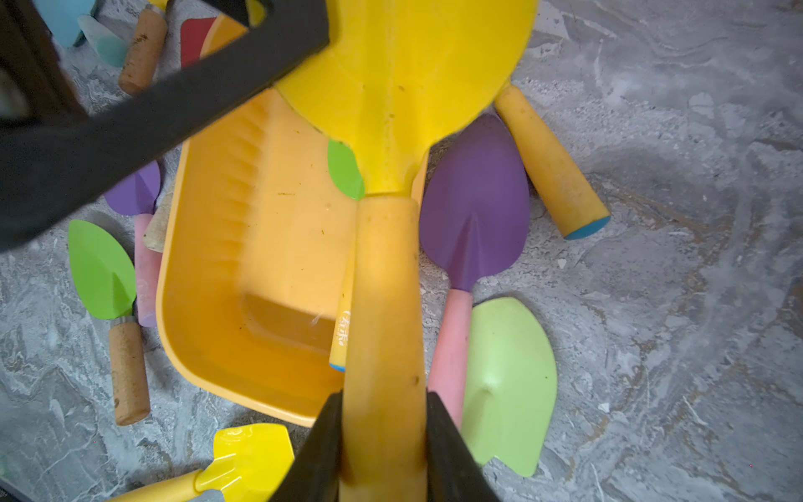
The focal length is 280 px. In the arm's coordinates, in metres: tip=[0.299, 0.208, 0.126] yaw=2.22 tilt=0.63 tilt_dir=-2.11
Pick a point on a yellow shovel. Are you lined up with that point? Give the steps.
Yellow shovel: pixel (416, 63)
Going straight down, the gripper lands at: (387, 407)
Gap right in the picture ≈ 0.013 m
Gap up in the picture ≈ 0.100 m
Picture right, in the arm's axes = (cos(yaw), sin(yaw)) = (cos(2.22), sin(2.22)) = (-0.605, 0.797)
Picture up, in the arm's axes = (-sin(yaw), cos(yaw)) = (-0.797, -0.605)
Move = gap right · picture right + gap up · picture up = 0.013 · (-0.605, 0.797) + 0.100 · (-0.797, -0.605) = (-0.088, -0.050) m
Target = tip + move = (0.299, 0.208) + (-0.088, -0.050) = (0.211, 0.158) m
Length of the move = √((-0.088)² + (-0.050)²) = 0.101 m
Lined up (within 0.02 m)? 0.101 ≥ 0.02, so no
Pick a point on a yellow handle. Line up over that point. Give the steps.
Yellow handle: pixel (383, 467)
Going straight down, the gripper lands at: (387, 407)
Gap right in the picture ≈ 0.007 m
Gap up in the picture ≈ -0.001 m
Picture right, in the arm's axes = (cos(yaw), sin(yaw)) = (cos(2.22), sin(2.22)) = (-0.605, 0.797)
Picture up, in the arm's axes = (-sin(yaw), cos(yaw)) = (-0.797, -0.605)
Move = gap right · picture right + gap up · picture up = 0.007 · (-0.605, 0.797) + (-0.001) · (-0.797, -0.605) = (-0.003, 0.006) m
Target = tip + move = (0.299, 0.208) + (-0.003, 0.006) = (0.296, 0.214) m
Length of the move = √((-0.003)² + 0.006²) = 0.007 m
Already lined up (within 0.02 m)? 0.007 < 0.02, so yes
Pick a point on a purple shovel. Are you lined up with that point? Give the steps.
Purple shovel: pixel (475, 204)
Going straight down, the gripper lands at: (387, 407)
Gap right in the picture ≈ 0.035 m
Gap up in the picture ≈ 0.091 m
Picture right, in the arm's axes = (cos(yaw), sin(yaw)) = (cos(2.22), sin(2.22)) = (-0.605, 0.797)
Picture up, in the arm's axes = (-sin(yaw), cos(yaw)) = (-0.797, -0.605)
Move = gap right · picture right + gap up · picture up = 0.035 · (-0.605, 0.797) + 0.091 · (-0.797, -0.605) = (-0.094, -0.027) m
Target = tip + move = (0.299, 0.208) + (-0.094, -0.027) = (0.205, 0.181) m
Length of the move = √((-0.094)² + (-0.027)²) = 0.098 m
Lined up (within 0.02 m)? 0.098 ≥ 0.02, so no
